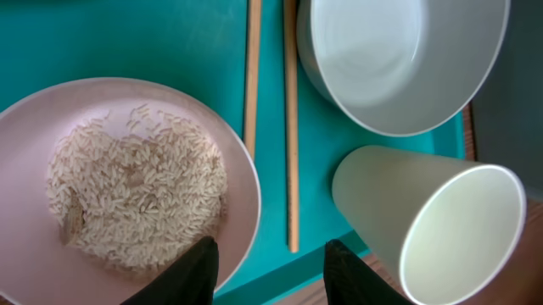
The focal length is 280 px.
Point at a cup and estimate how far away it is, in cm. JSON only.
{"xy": [421, 202], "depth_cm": 12.1}
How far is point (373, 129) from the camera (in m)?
0.146
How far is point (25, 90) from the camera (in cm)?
13.8
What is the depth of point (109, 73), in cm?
14.6
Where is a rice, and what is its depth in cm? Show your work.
Location: (146, 183)
Edge pixels: (83, 222), (210, 139)
Size in pixels = √((210 − 83)² + (222 − 139)²) = 152 px
Real size ≈ 8.2 cm
Distance from the camera = focal length × real size / size in pixels = 280 × 8.2 / 152 = 15.1 cm
